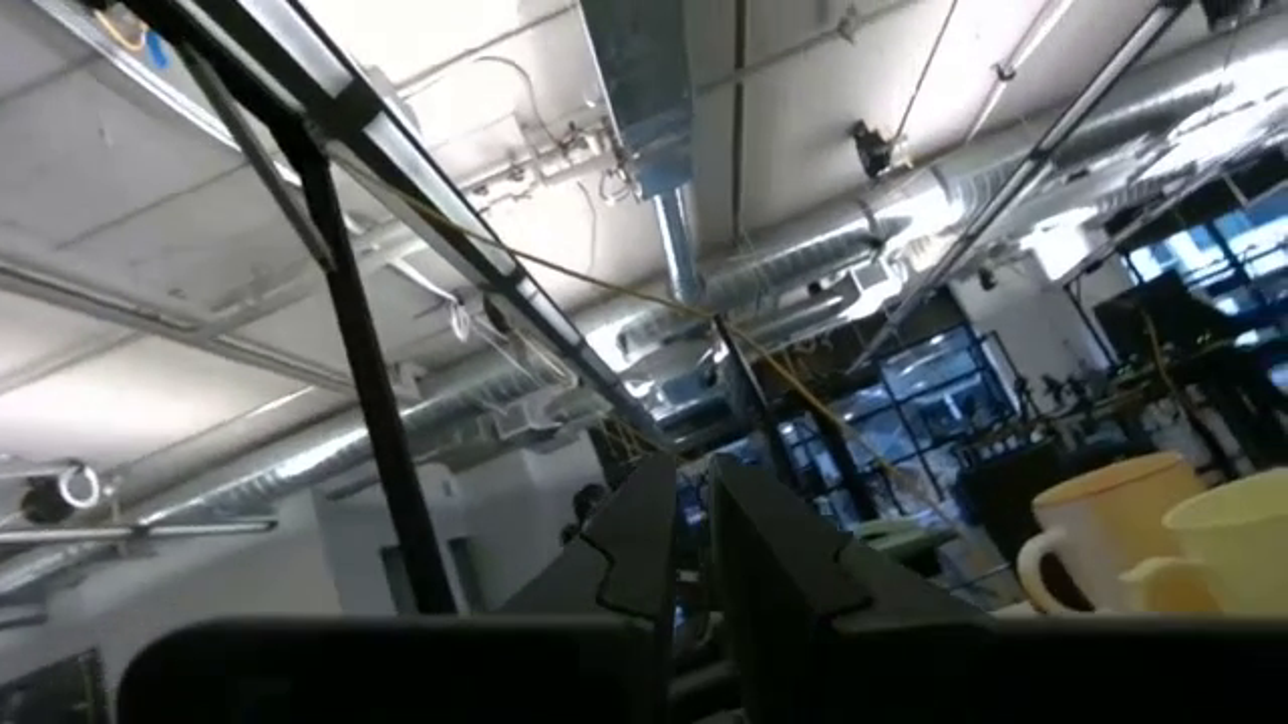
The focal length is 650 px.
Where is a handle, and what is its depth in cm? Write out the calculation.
Pixel: (1164, 584)
Edge pixels: (1123, 585), (1204, 585)
Size in the image = 1204 - 1123 = 81 px
Actual size ≈ 3.5 cm
Depth = focal length * actual size / size in the image = 650 * 3.5 / 81 = 28.1 cm
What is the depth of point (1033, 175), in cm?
417.2
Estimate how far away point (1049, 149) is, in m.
3.85
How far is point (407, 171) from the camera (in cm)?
181.4
